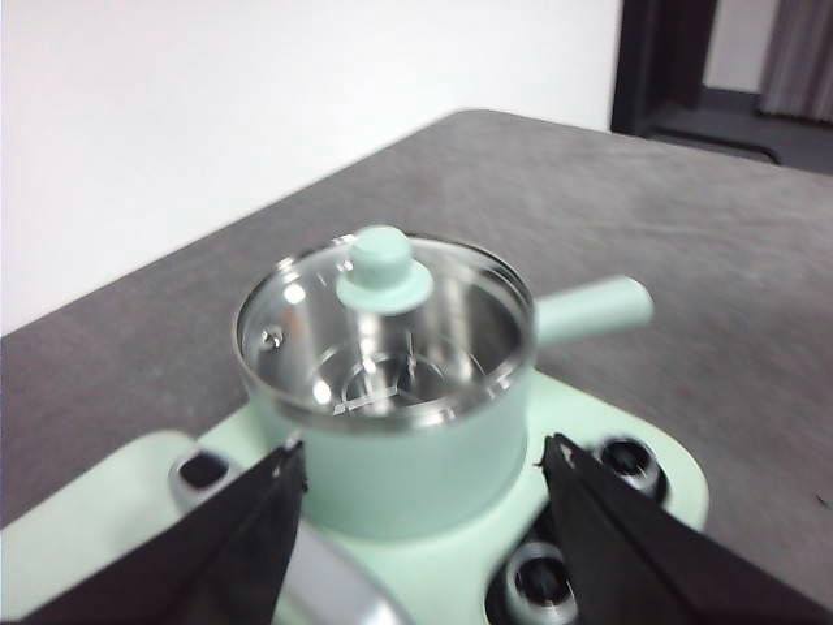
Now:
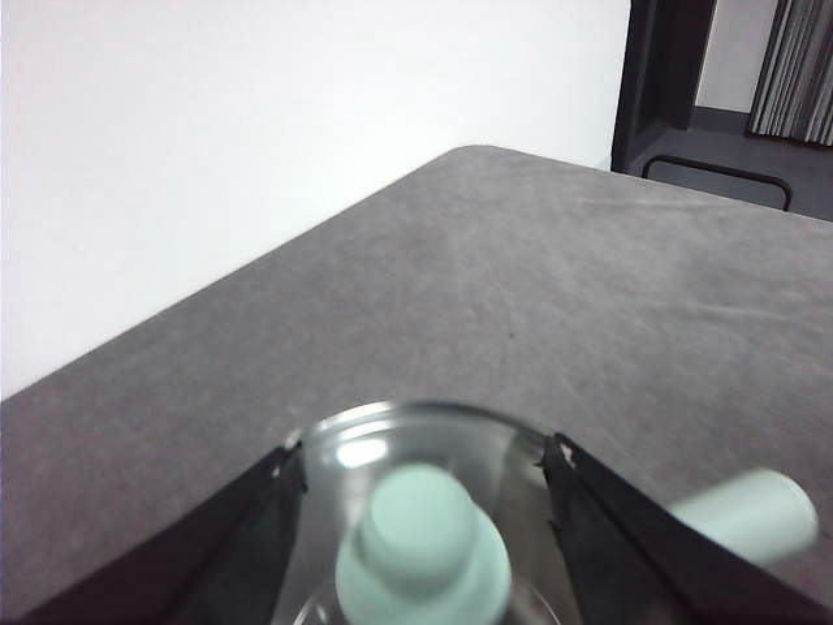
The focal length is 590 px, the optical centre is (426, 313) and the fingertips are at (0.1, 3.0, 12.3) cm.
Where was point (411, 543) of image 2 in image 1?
[375, 255]
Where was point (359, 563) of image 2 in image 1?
[350, 281]
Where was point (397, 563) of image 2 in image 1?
[366, 258]
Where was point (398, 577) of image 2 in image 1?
[367, 268]
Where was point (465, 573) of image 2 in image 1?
[404, 281]
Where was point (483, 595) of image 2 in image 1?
[414, 290]
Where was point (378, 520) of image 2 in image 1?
[359, 244]
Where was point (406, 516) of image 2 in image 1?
[374, 244]
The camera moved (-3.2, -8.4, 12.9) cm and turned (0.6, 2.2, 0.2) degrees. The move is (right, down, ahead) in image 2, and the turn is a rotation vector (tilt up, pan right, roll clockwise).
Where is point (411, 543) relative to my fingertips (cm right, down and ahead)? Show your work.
Same point in image 1: (375, 255)
Lens distortion: small
Corrected for the turn = (375, 255) rotated by (-0.6, -2.2, -0.2) degrees = (352, 261)
Shift in y = 261 − 543 = -282 px
Pixels from centre = 261 − 313 = -52 px
Depth = (focal length × move down − pixels from centre × move ahead) / shift = (590 × (-8.4) − (-52) × 12.9) / (-282) = (-4956 − (-670.8)) / (-282) = -4285.2 / (-282) = 15.2 cm
Right of the camera = (x − centre x) × depth / focal length = (411 − 426) × 15.2 / 590 = -0.4 cm
Down from the camera = (y − centre y) × depth / focal length = (543 − 313) × 15.2 / 590 = 5.9 cm
From the fingertips = (right, down, depth) − fingertips = (-0.4, 5.9, 15.2) − (0.1, 3.0, 12.3) = (-0.5, 2.9, 2.9) cm
Would the fingertips close on that exact spot? no
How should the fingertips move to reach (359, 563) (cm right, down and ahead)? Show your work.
Same point in image 1: (350, 281)
Lens distortion: small
Corrected for the turn = (350, 281) rotated by (-0.6, -2.2, -0.2) degrees = (327, 287)
Shift in y = 287 − 563 = -276 px
Pixels from centre = 287 − 313 = -26 px
Depth = (focal length × move down − pixels from centre × move ahead) / shift = (590 × (-8.4) − (-26) × 12.9) / (-276) = (-4956 − (-335.4)) / (-276) = -4620.6 / (-276) = 16.7 cm
Right of the camera = (x − centre x) × depth / focal length = (359 − 426) × 16.7 / 590 = -1.9 cm
Down from the camera = (y − centre y) × depth / focal length = (563 − 313) × 16.7 / 590 = 7.1 cm
From the fingertips = (right, down, depth) − fingertips = (-1.9, 7.1, 16.7) − (0.1, 3.0, 12.3) = (-2.0, 4.1, 4.4) cm
Would the fingertips close on that exact spot? no
